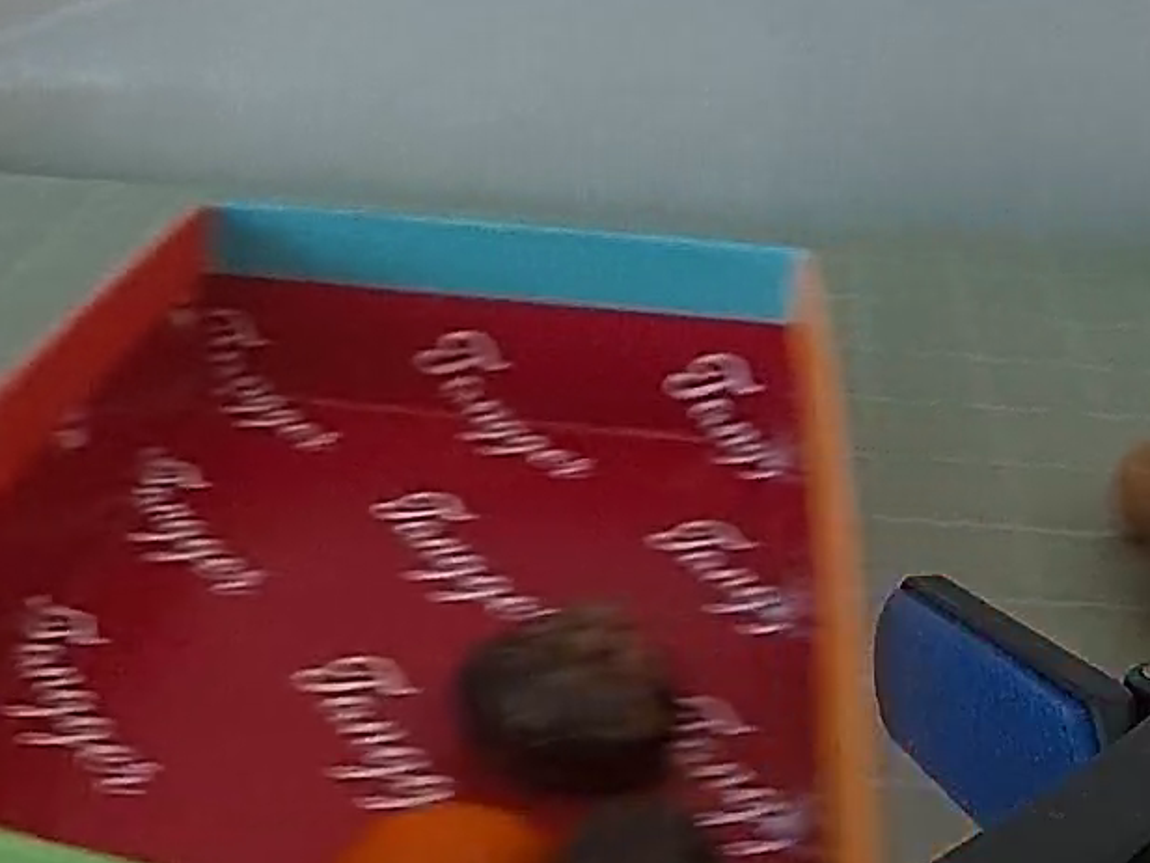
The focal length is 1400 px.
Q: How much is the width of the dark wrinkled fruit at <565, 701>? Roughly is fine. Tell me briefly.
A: Close to 4 centimetres.
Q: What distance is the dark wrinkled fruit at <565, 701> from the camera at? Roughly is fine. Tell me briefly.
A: Depth: 24 centimetres.
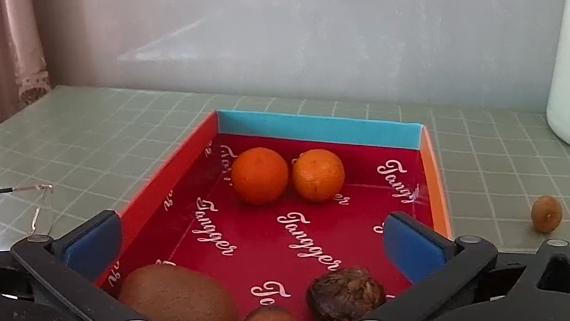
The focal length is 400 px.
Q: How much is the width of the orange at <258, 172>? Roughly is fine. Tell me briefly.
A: Close to 4 centimetres.
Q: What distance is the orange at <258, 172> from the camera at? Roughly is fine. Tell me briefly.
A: Depth: 28 centimetres.
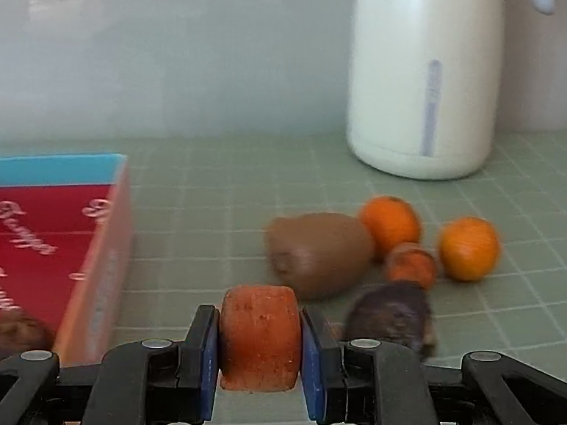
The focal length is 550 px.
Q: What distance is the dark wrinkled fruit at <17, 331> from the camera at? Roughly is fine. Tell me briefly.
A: Depth: 24 centimetres.
